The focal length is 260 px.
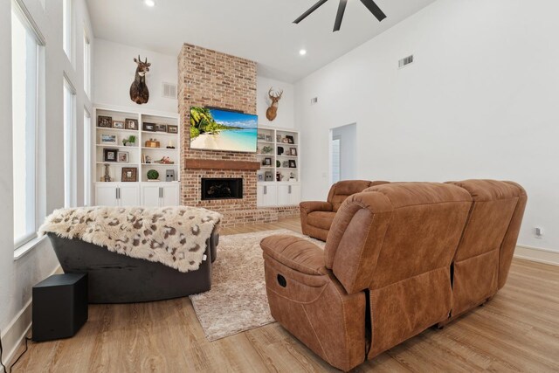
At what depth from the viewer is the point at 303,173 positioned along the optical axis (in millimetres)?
7531

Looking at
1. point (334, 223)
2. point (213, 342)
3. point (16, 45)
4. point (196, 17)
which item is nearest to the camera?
point (334, 223)

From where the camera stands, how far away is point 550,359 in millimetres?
1487

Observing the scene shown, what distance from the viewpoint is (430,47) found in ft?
14.3

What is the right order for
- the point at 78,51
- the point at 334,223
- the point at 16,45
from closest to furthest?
the point at 334,223 → the point at 16,45 → the point at 78,51

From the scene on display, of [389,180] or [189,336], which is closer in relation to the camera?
[189,336]

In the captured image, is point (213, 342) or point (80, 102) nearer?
point (213, 342)

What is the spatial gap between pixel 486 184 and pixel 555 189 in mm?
2386

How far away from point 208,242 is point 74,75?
3250 mm

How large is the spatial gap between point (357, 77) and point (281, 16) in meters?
2.15

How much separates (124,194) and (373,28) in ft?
19.4

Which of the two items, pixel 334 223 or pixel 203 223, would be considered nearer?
pixel 334 223

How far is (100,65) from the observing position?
5461mm

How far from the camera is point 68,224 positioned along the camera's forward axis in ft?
6.28

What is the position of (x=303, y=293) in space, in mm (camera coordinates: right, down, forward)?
(132, 592, 1424)

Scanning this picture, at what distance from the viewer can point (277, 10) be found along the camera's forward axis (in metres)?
4.43

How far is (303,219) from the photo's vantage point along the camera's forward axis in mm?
4477

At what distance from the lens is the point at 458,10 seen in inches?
156

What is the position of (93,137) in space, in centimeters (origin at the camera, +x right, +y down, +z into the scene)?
(-367, -97, 511)

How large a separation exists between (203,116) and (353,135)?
497 centimetres

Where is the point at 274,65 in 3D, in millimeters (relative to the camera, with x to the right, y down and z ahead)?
(-124, -3105, 6656)

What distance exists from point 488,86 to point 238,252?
167 inches

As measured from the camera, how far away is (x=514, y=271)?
9.64 feet
